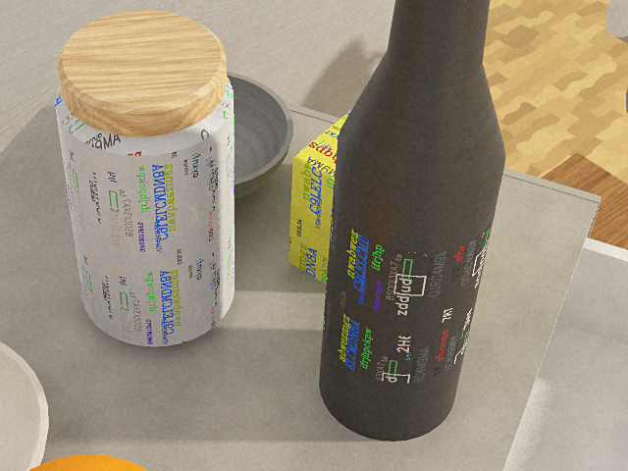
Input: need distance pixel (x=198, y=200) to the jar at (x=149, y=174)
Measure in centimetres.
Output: The vector from pixel (x=198, y=200) to the jar at (x=149, y=174) has a length of 2.8 centimeters.
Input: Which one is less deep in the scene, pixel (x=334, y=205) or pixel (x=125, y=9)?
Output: From the camera's viewpoint, the closer of pixel (x=334, y=205) and pixel (x=125, y=9) is pixel (x=334, y=205).
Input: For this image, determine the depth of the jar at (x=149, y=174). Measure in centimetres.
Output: The distance between the camera and the jar at (x=149, y=174) comes out to 45.3 centimeters.
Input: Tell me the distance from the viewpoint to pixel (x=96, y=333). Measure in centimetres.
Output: Along the camera's viewing axis, pixel (x=96, y=333) is 53.8 centimeters out.
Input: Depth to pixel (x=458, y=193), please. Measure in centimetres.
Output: From the viewpoint of this photo, pixel (x=458, y=193) is 40.6 centimeters away.
